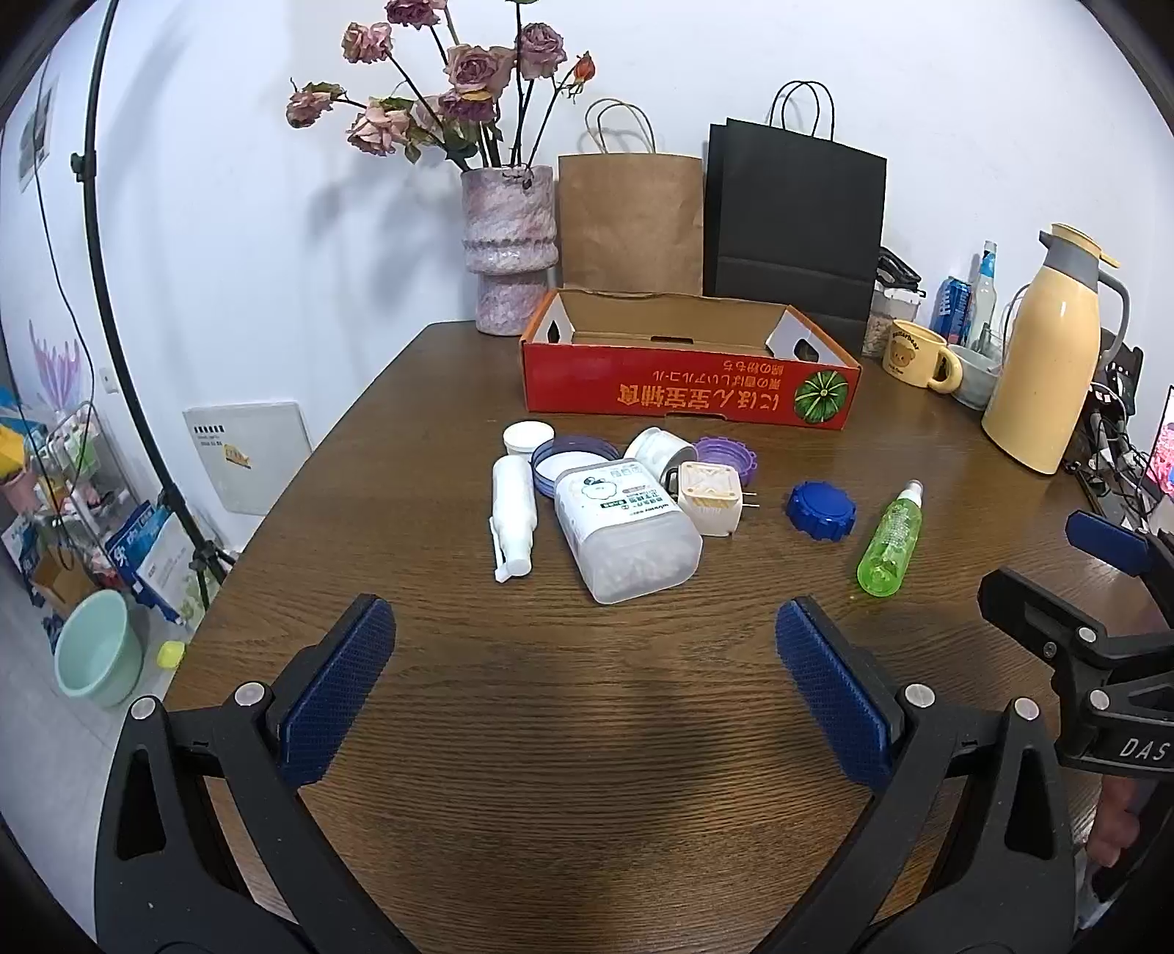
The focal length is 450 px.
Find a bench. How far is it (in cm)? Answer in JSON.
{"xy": [558, 734], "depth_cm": 18.1}
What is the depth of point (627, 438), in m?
0.391
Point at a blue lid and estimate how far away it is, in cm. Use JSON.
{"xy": [822, 511], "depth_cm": 28.3}
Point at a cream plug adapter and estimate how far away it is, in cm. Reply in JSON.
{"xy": [710, 496], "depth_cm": 27.4}
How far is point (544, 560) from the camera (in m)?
0.272
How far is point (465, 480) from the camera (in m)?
0.340
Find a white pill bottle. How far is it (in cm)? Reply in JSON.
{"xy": [624, 529], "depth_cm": 23.2}
